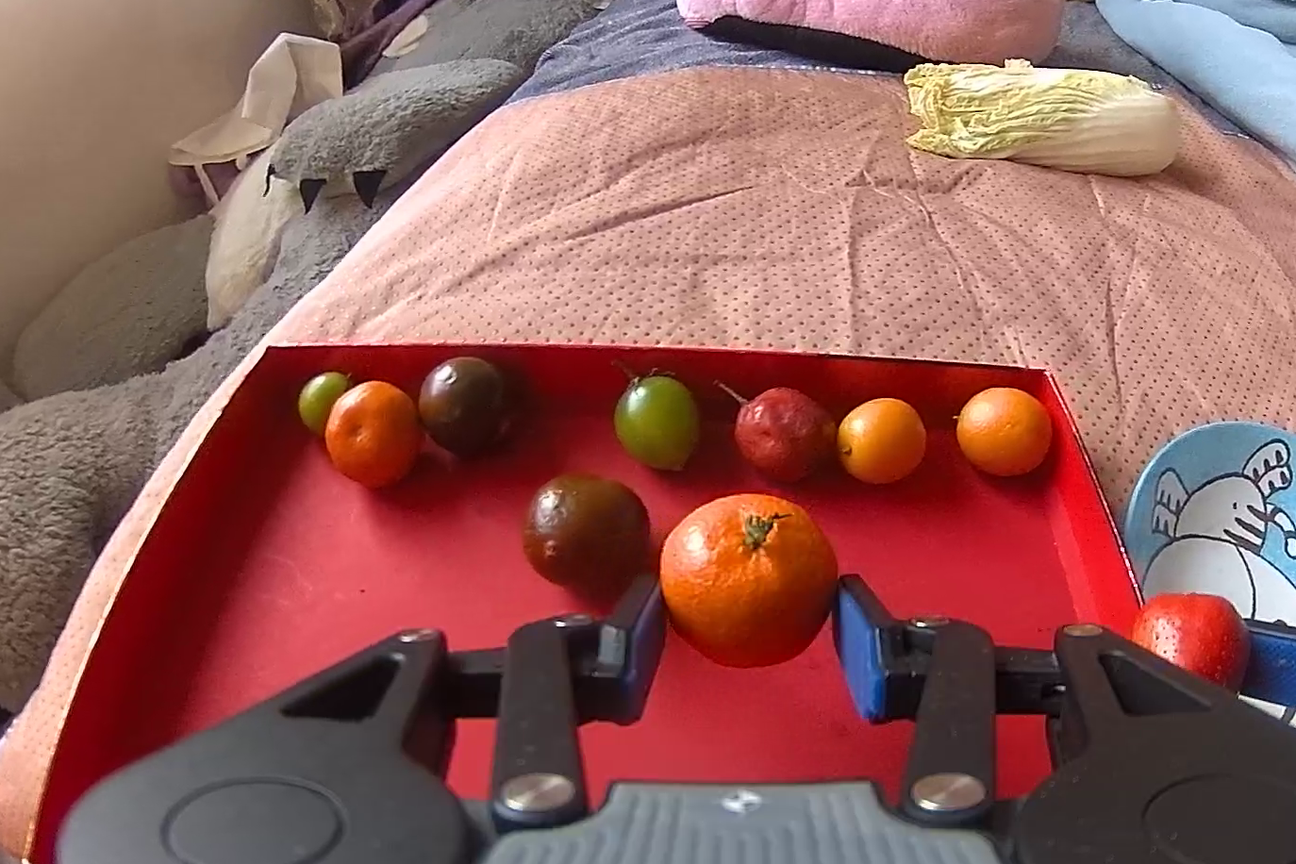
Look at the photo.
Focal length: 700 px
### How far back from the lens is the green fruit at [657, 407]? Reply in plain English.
Maybe 248 mm.

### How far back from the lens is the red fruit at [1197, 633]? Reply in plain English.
Maybe 119 mm.

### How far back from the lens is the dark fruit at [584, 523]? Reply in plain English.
Maybe 204 mm.

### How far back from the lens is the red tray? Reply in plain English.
Maybe 215 mm.

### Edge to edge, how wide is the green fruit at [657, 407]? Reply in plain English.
About 31 mm across.

